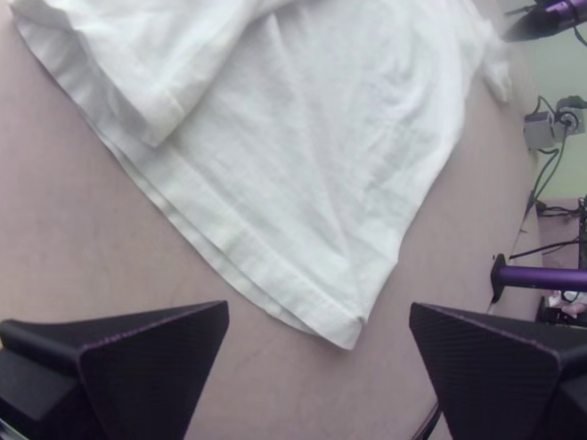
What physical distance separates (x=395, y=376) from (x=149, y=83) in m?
0.278

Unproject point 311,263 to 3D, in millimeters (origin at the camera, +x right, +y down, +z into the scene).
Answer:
(11, 27, 188)

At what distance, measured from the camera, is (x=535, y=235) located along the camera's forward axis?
457 millimetres

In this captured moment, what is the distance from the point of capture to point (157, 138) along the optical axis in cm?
14.2

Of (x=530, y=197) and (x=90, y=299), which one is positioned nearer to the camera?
(x=90, y=299)

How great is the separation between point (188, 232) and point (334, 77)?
147 millimetres

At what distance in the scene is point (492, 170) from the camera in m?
0.340

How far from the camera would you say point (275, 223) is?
0.177 metres

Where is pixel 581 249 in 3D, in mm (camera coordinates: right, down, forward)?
(935, 87, 670)

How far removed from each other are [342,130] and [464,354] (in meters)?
0.171

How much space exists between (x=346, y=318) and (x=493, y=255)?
268 millimetres

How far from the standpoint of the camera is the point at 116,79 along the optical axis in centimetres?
13.0

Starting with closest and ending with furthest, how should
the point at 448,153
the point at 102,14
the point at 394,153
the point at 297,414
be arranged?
1. the point at 102,14
2. the point at 297,414
3. the point at 394,153
4. the point at 448,153

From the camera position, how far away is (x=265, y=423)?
165 millimetres

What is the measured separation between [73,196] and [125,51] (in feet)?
0.269

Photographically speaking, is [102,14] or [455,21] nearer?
[102,14]

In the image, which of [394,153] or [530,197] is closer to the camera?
[394,153]

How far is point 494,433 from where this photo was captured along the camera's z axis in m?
0.049

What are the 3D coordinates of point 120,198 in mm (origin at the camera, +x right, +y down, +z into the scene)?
(-85, -11, 134)

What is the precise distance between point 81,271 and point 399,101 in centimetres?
26.1

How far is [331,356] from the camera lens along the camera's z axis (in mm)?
194

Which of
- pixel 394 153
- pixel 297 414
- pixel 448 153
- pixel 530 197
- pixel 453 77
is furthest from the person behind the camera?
pixel 530 197

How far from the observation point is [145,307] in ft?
0.450
